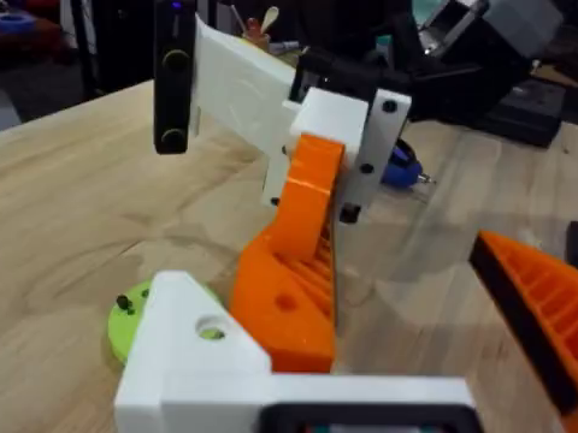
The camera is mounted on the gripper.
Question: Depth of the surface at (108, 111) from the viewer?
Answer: Roughly 67.2 cm from the viewpoint.

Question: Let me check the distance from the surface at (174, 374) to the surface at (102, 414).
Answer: Around 24.0 cm, point to point.

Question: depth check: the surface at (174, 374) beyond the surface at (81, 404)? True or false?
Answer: false

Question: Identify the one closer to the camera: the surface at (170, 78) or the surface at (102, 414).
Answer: The closer one is the surface at (102, 414).

